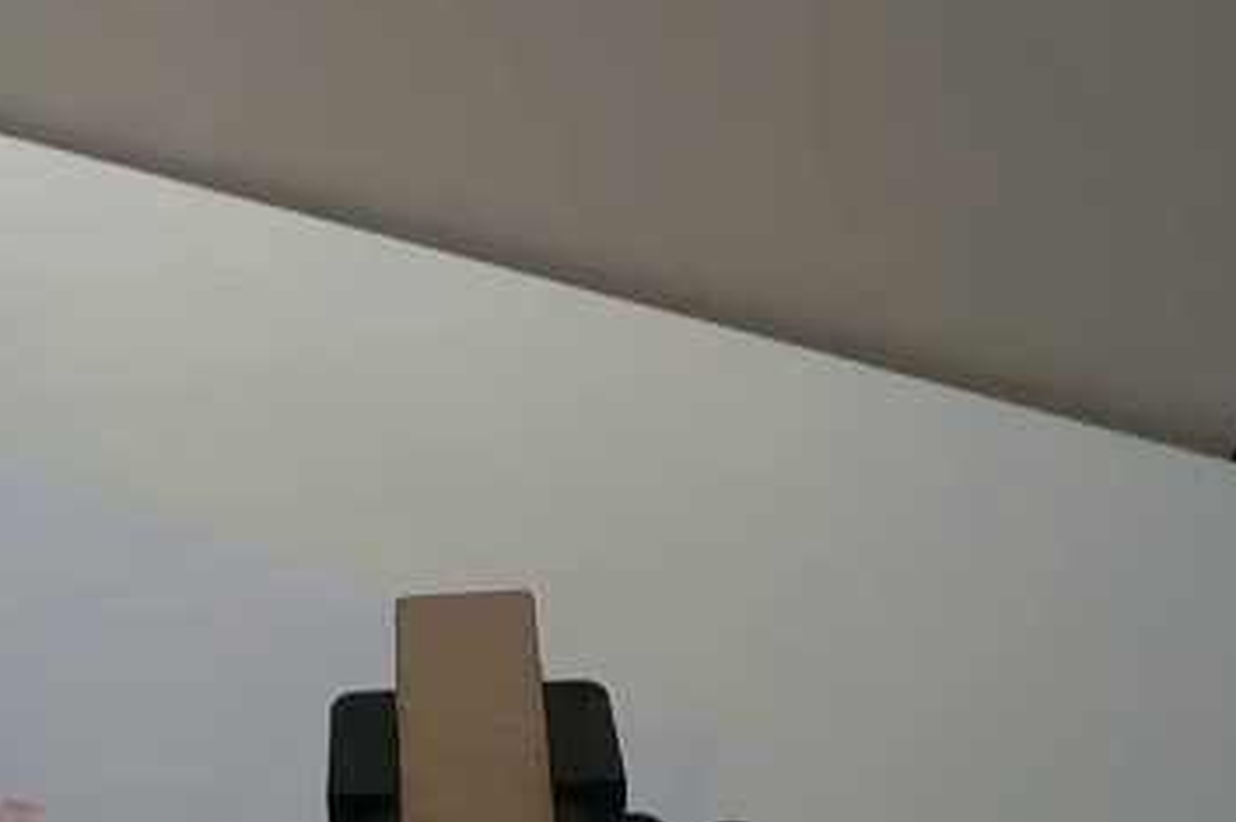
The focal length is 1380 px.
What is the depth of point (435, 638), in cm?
16.7
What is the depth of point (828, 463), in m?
0.368
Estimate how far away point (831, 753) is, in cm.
29.0
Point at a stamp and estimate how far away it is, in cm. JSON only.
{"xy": [474, 743], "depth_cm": 15.8}
